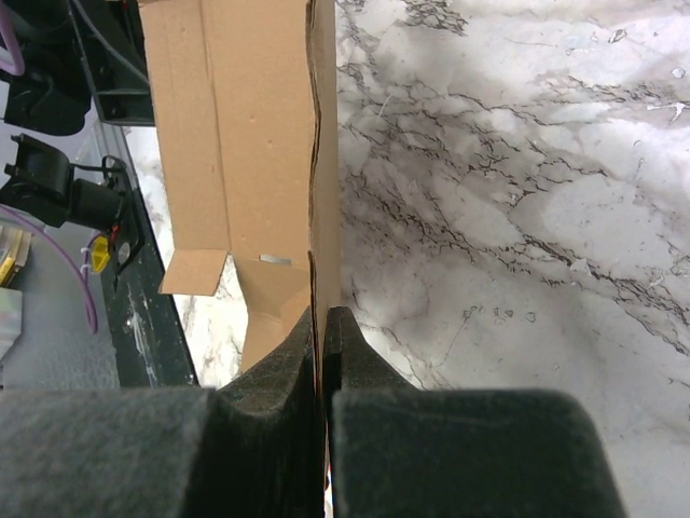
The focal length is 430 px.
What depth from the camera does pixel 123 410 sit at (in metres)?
0.033

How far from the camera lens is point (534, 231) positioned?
0.796ft

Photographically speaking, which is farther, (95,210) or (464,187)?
(95,210)

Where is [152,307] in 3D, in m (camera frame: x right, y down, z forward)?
(-0.230, 0.054, 0.499)

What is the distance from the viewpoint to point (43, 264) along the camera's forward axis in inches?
31.16

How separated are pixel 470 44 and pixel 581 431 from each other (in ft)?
1.054

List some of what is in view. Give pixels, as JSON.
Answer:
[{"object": "cardboard", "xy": [238, 141]}]

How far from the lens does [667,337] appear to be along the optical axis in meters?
0.194

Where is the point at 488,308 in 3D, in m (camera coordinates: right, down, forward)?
(0.083, 0.028, 0.249)

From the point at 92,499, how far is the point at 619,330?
0.233 m

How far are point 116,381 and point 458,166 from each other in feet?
1.541

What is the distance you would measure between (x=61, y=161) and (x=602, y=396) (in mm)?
617

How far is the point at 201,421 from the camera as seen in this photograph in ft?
0.107

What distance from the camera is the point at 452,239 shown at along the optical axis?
274 mm

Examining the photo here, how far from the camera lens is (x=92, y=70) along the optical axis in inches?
12.58

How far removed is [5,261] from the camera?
82.0cm

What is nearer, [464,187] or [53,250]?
[464,187]

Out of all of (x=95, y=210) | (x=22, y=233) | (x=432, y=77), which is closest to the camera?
(x=432, y=77)
